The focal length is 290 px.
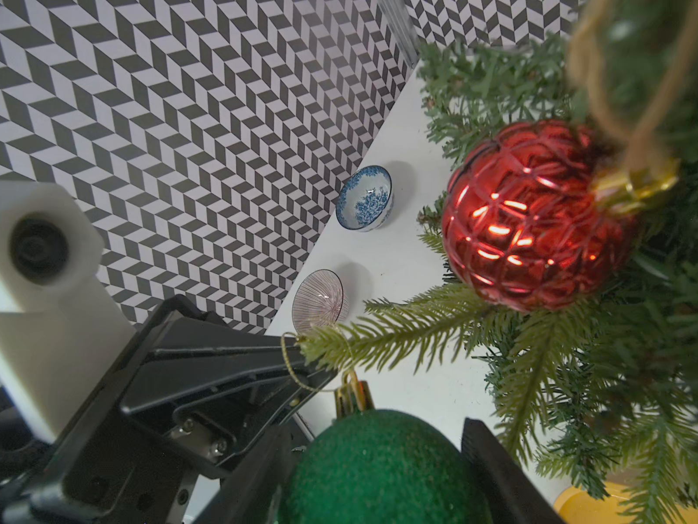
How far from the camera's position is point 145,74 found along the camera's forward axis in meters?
0.426

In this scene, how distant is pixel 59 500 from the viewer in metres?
0.090

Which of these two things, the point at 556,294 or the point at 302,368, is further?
the point at 302,368

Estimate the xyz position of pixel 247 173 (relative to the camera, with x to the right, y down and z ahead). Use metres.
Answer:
(-0.201, -0.163, 0.582)

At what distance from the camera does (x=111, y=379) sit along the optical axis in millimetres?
119

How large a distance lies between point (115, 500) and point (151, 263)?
0.509m

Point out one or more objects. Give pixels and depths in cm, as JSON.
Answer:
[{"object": "blue bowl", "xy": [364, 199], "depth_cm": 61.8}, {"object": "striped bowl", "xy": [320, 300], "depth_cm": 57.1}]

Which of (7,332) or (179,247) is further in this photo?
(179,247)

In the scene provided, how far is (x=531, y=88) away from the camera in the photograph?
94mm

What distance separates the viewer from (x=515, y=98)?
0.098 meters

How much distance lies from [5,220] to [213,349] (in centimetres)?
7.4

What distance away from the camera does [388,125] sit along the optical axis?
67.2 centimetres

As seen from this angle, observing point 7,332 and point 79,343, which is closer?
point 7,332

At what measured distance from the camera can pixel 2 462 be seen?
9.9 centimetres

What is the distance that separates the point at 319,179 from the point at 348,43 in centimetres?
26.8

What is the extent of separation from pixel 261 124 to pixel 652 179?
599mm

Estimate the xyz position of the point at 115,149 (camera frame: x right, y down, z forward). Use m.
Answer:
(-0.345, -0.155, 0.433)

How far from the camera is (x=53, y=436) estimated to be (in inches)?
4.10
